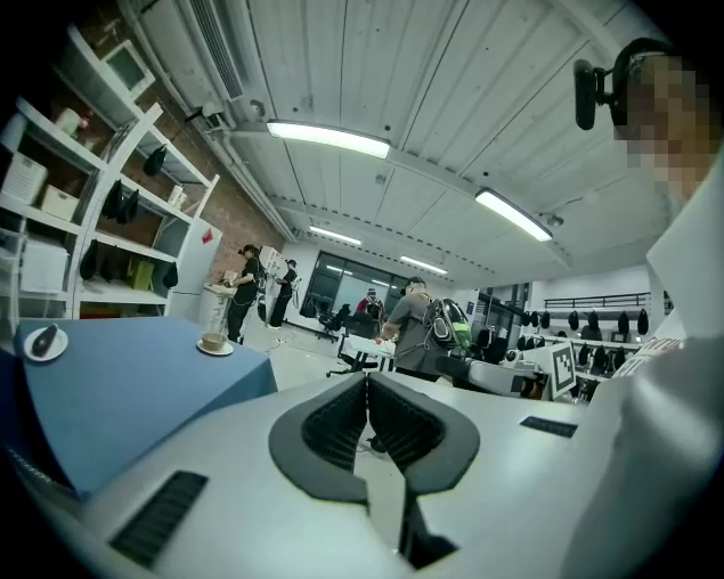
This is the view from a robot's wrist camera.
Of pixel (316, 162) and pixel (323, 206), nearest the camera position is pixel (316, 162).
The image puts pixel (322, 340) at a depth of 4.15m.
The camera is separated from pixel (495, 267) by 3.27m.
The distance between the camera and pixel (287, 345) comes out to 2.98m.
Of pixel (308, 143) and pixel (387, 225), the one sitting further away is pixel (387, 225).
The direct distance between pixel (287, 345) and pixel (316, 162) works out to 3.06m.
